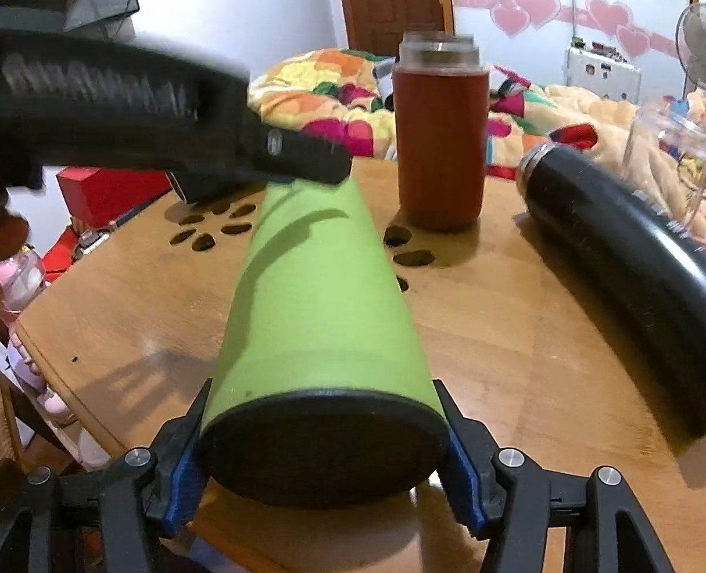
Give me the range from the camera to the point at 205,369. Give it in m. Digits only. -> 0.164
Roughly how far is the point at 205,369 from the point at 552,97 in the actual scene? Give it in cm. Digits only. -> 110.0
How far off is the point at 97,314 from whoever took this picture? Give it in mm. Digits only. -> 203
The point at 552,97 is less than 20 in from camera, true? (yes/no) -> no
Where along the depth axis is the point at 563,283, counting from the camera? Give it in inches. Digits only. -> 7.6
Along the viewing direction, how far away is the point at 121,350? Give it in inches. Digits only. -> 6.9
